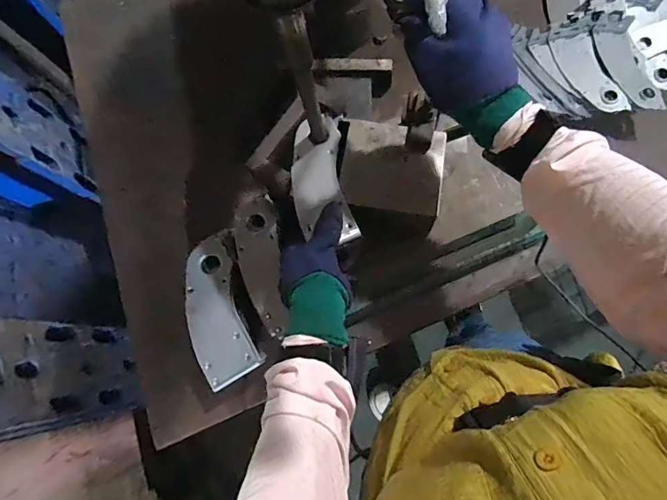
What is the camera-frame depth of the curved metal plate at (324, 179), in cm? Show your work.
Opposite edges: (324, 117), (348, 242)
Physical span across the view ≈ 15.8 cm
Apparent span = √((348 − 324)² + (242 − 117)²) = 127 px
Focal length ≈ 420 px
Distance from the camera = focal length × physical span / apparent span = 420 × 15.8 / 127 = 52.3 cm
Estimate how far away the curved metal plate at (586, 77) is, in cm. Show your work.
Opposite edges: (566, 38), (610, 112)
Physical span across the view ≈ 14.8 cm
Apparent span = √((610 − 566)² + (112 − 38)²) = 86 px
Distance from the camera = focal length × physical span / apparent span = 420 × 14.8 / 86 = 72.3 cm
